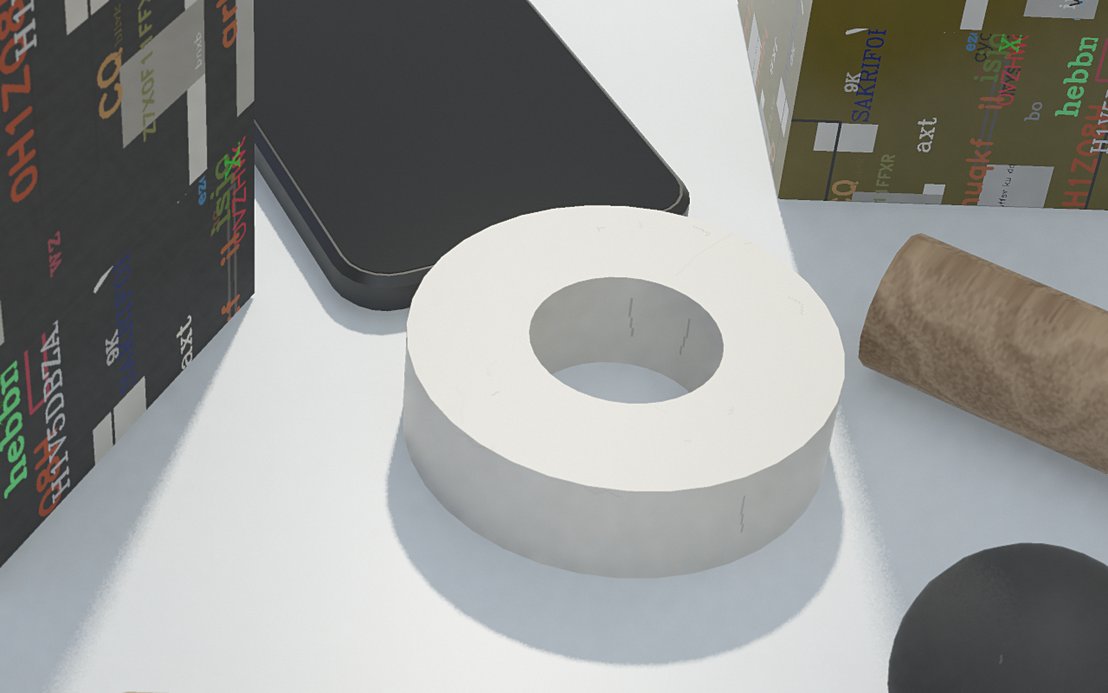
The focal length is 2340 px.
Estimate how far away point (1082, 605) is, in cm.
31.5
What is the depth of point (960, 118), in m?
0.43
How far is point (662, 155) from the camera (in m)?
0.45
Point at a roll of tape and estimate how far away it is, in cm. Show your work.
Location: (605, 456)
Opposite edges: (405, 365), (834, 418)
Size in pixels = sqrt((834 - 405)^2 + (418 - 365)^2) = 432 px
Physical size ≈ 6.9 cm
Depth = focal length * physical size / size in pixels = 2340 * 6.9 / 432 = 37.4 cm
